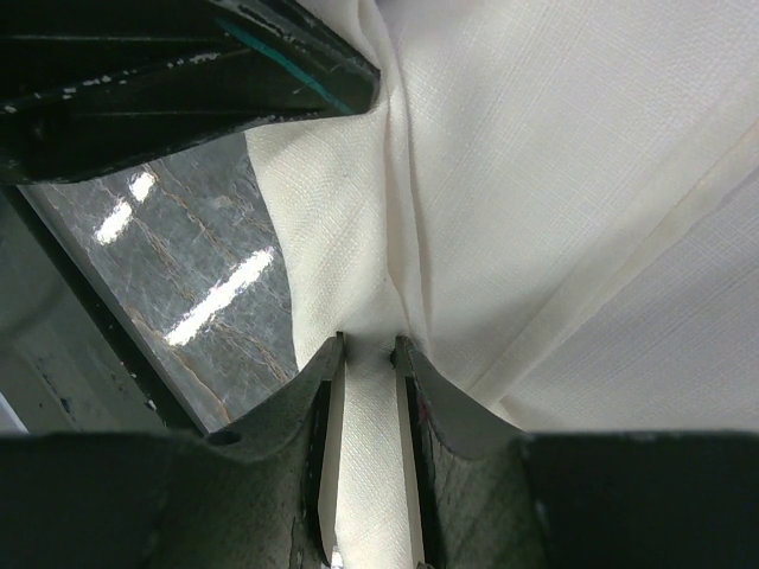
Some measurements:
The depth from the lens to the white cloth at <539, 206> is 126 mm.
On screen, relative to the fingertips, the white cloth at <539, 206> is higher.
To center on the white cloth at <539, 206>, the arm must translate right.
